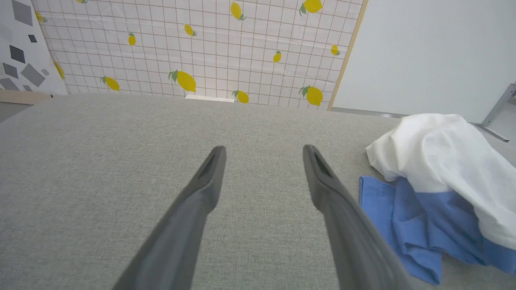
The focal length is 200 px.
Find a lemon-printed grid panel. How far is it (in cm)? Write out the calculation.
Pixel: (202, 48)
Opposite edges: (51, 55), (346, 55)
Size in the image = 346 - 51 = 295 px
Actual size ≈ 125.2 cm
Depth = focal length * actual size / size in the image = 200 * 125.2 / 295 = 84.9 cm
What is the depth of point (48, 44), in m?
0.77
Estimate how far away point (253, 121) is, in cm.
34.4
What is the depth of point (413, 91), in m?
1.09
